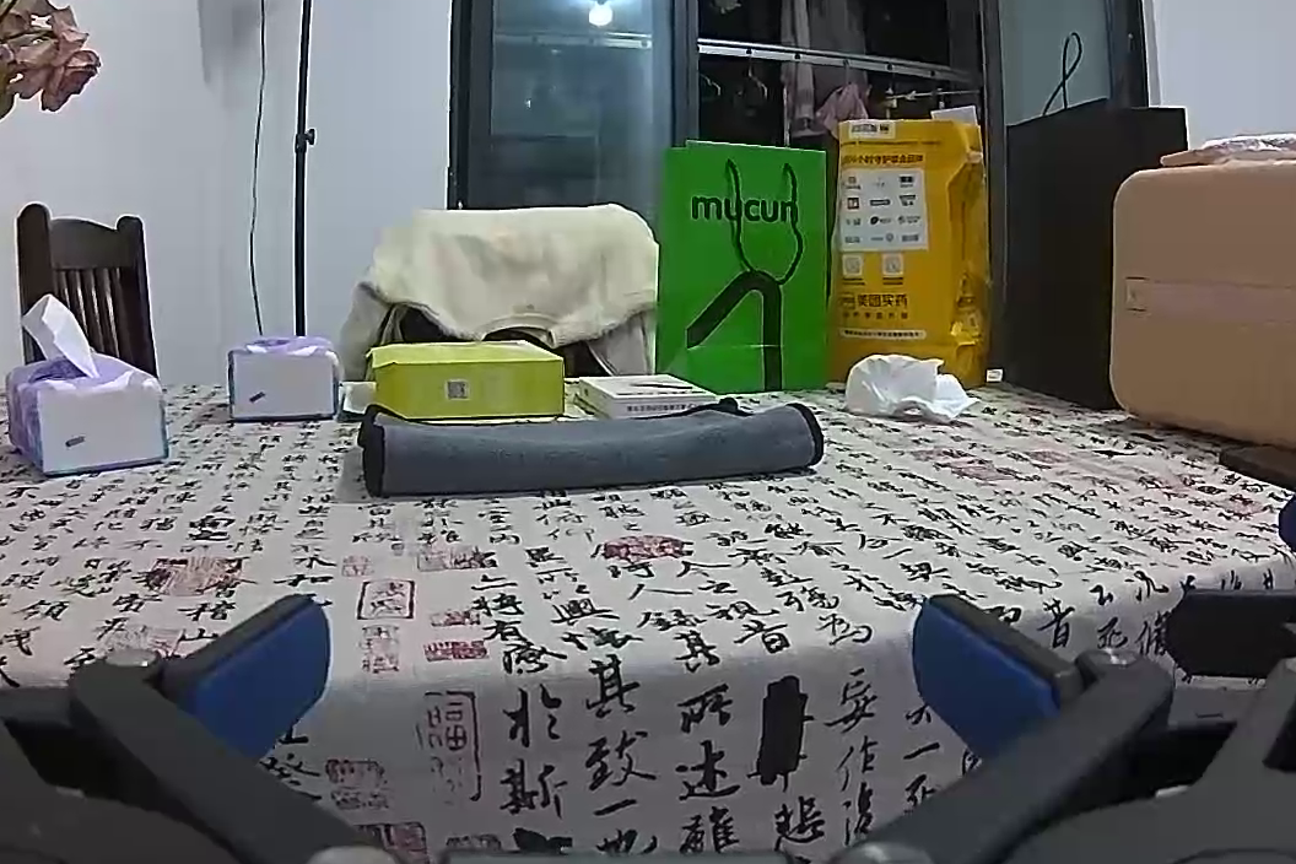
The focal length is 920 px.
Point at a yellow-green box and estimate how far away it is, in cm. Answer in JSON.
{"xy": [465, 378], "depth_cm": 79.6}
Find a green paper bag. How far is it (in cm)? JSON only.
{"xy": [741, 285], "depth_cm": 97.5}
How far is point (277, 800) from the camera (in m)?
0.067
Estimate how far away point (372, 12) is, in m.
2.198
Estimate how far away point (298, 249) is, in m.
2.015
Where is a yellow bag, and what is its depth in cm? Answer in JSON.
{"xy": [911, 246], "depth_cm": 98.6}
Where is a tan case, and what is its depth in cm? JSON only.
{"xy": [1279, 308], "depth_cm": 57.8}
